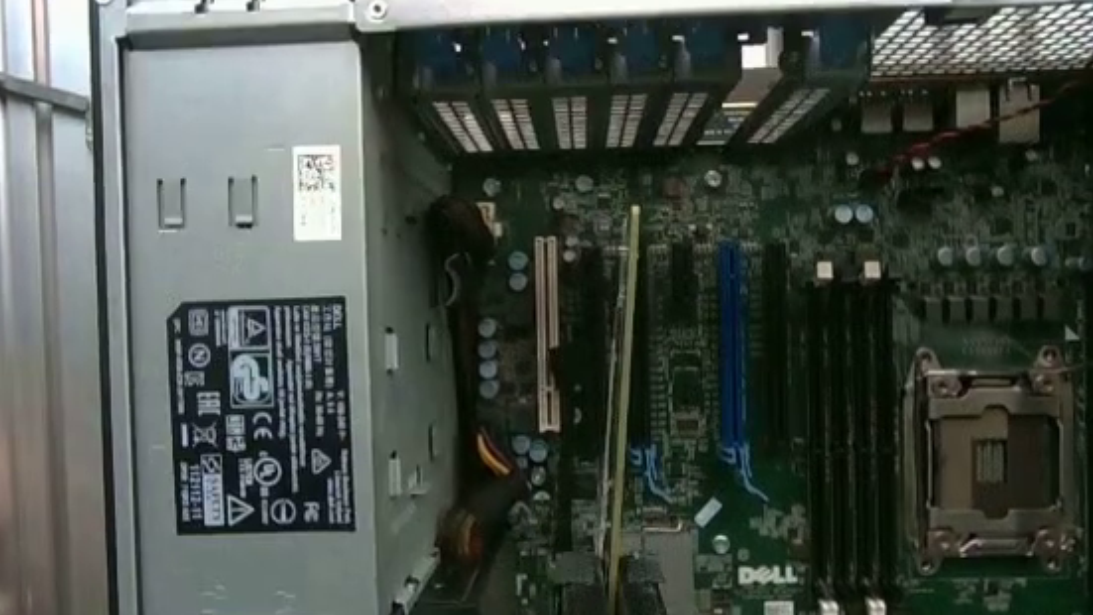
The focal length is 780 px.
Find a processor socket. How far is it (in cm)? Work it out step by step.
Position in the image: (988, 443)
Edges: (989, 372), (992, 557)
Size in the image = √((992 - 989)² + (557 - 372)²) = 185 px
Physical size ≈ 8.3 cm
Depth = focal length × physical size / size in the image = 780 × 8.3 / 185 = 35.0 cm
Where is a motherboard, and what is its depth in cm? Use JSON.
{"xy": [909, 354], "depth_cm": 35.2}
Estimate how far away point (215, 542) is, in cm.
21.5
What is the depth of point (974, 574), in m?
0.352
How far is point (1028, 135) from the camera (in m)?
0.320
